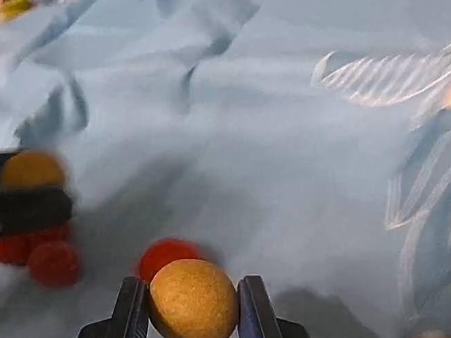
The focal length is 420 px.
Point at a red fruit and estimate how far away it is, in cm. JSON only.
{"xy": [165, 250], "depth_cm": 18.6}
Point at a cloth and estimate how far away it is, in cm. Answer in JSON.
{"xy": [298, 86], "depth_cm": 24.8}
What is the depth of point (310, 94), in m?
0.245
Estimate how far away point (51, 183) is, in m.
0.153
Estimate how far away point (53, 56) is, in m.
0.410
